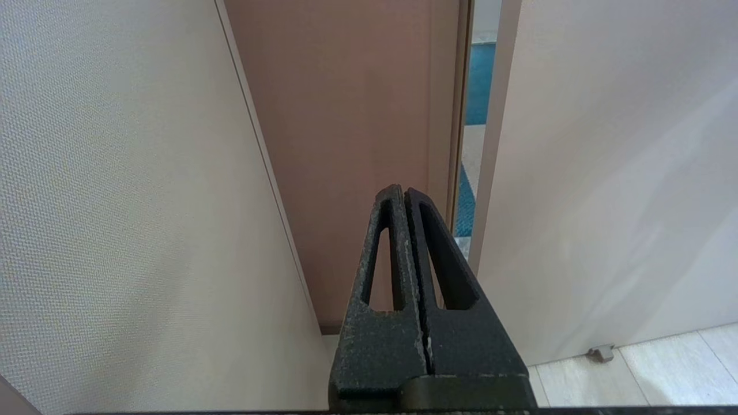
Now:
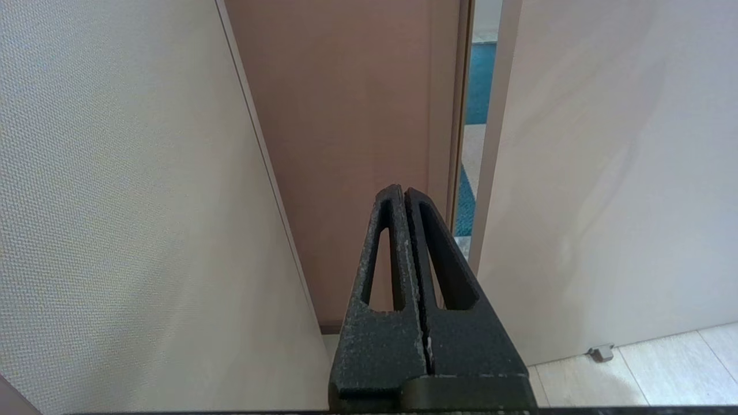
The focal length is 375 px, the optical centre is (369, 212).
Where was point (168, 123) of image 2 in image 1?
[167, 124]
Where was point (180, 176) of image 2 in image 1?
[180, 177]
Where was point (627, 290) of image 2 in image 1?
[626, 291]
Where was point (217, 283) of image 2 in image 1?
[217, 284]
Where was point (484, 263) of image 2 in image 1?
[484, 263]
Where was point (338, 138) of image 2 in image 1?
[338, 138]
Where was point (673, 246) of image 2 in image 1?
[673, 246]
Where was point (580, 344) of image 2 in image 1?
[581, 345]
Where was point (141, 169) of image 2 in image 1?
[141, 170]
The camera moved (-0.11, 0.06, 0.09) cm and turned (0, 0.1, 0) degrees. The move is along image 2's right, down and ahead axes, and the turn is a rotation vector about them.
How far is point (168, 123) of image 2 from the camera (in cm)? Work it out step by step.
Same point in image 1: (167, 124)
Lens distortion: small
Corrected for the turn = (167, 124) rotated by (0, -0.1, 0) degrees = (166, 124)
Parallax in x = 166 - 168 = -2 px, too small to triangulate
Depth by eye: about 39.2 cm
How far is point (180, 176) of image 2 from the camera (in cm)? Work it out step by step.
Same point in image 1: (180, 177)
Lens distortion: small
Corrected for the turn = (180, 177) rotated by (0, -0.1, 0) degrees = (179, 177)
Parallax in x = 179 - 180 = -1 px, too small to triangulate
Depth by eye: about 40.7 cm
